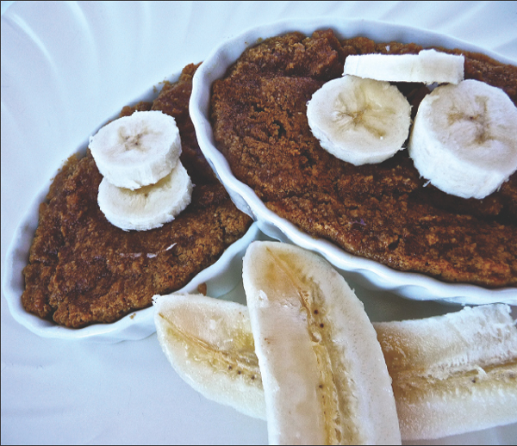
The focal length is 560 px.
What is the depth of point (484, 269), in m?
0.156
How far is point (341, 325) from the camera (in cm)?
16.3
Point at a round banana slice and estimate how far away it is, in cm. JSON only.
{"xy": [407, 67], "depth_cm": 15.3}
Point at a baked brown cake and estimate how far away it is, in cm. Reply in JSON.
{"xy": [117, 256], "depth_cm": 18.2}
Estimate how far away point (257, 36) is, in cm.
19.1
